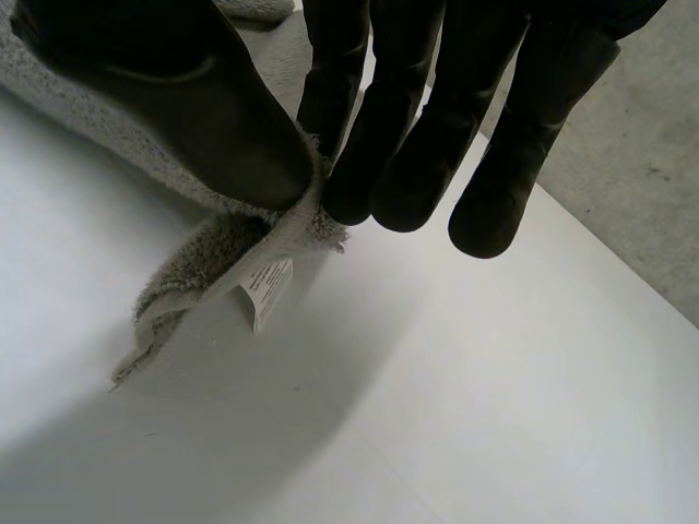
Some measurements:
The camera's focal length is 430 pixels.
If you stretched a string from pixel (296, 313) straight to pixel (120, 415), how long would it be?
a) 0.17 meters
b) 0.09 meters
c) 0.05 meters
b)
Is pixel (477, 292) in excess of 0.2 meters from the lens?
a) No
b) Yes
b)
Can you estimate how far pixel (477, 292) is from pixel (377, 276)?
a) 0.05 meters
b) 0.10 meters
b)
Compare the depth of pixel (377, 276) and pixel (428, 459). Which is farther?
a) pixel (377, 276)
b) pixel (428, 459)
a)
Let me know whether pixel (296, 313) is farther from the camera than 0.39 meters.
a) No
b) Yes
a)
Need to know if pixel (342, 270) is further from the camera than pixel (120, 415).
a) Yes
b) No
a)
